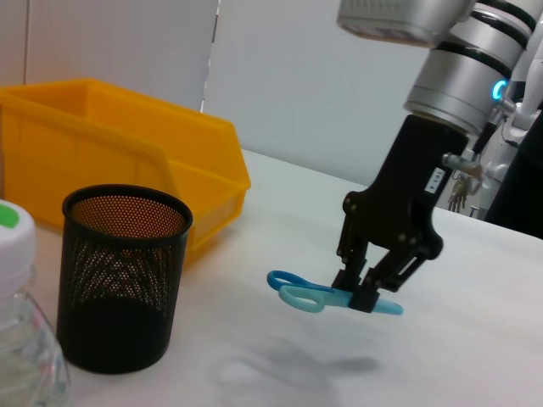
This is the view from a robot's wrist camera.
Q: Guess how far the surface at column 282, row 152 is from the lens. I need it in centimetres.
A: About 90.7 centimetres from the camera.
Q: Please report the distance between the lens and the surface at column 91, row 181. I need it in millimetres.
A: I'd estimate 466 millimetres.
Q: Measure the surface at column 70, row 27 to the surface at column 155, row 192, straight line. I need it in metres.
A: Just about 0.272 metres.
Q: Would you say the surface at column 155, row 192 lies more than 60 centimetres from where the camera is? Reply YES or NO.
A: NO
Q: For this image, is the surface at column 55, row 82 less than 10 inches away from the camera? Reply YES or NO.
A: NO
